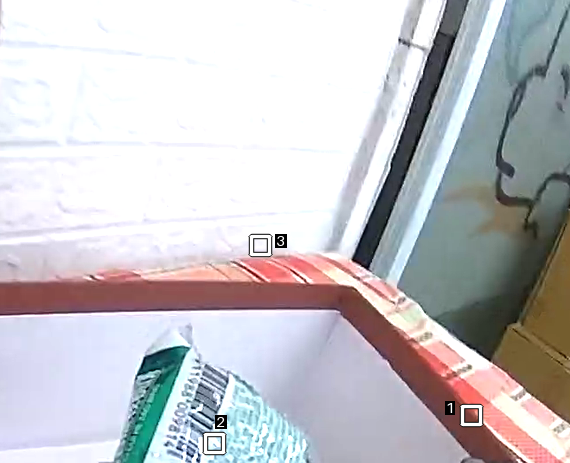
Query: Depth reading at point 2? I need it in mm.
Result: 140 mm
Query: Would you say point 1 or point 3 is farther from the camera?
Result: point 3
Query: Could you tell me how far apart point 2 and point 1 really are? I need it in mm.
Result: 197 mm
